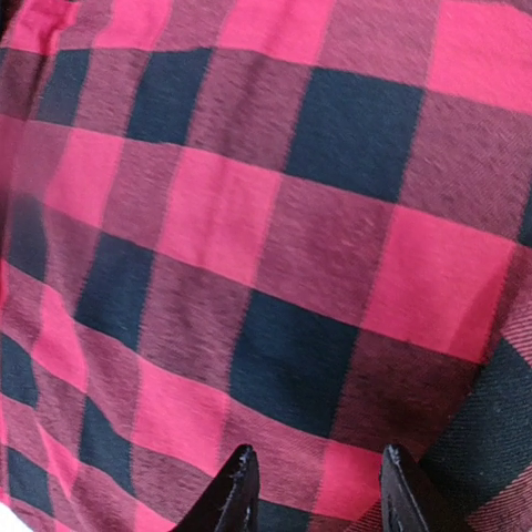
**Find: distance between gripper tips and the cloth at x=314, y=232.
A) 5cm B) 3cm C) 7cm D) 2cm**
C)

